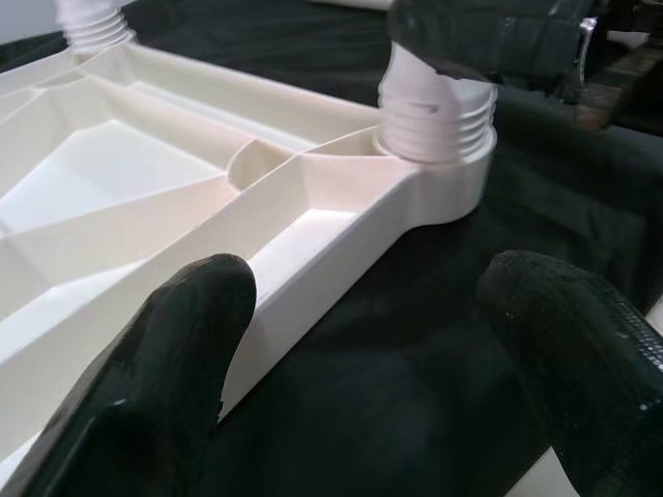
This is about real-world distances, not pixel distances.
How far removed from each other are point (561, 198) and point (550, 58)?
143 mm

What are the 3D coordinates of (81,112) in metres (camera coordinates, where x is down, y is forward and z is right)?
(-0.099, 0.300, -0.184)

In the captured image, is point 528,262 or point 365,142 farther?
point 365,142

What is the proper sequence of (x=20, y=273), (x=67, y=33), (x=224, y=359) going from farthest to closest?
(x=67, y=33), (x=20, y=273), (x=224, y=359)

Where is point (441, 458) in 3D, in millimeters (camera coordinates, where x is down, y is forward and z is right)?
(69, 137, 35)

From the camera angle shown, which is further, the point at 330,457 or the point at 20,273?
the point at 20,273

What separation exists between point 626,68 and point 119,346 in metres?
0.120

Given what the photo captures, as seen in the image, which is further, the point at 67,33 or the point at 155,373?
the point at 67,33

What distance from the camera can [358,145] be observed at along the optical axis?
20.0 cm

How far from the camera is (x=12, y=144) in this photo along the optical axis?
26.5 centimetres

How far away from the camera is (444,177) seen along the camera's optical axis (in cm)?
17.8

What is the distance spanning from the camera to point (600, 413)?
6.2 cm

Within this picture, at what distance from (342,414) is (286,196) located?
99 mm

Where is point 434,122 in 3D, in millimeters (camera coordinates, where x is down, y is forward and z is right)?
(-49, 164, 38)

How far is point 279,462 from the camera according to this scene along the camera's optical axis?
0.137 m

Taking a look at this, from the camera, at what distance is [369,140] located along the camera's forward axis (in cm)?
19.8

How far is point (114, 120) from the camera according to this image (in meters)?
0.305

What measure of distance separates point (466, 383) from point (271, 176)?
0.379 feet

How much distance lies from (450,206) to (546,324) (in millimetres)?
121

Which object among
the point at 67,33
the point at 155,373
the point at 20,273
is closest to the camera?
the point at 155,373

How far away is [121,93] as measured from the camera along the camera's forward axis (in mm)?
290

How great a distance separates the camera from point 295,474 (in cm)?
13.4

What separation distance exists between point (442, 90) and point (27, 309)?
0.636 ft
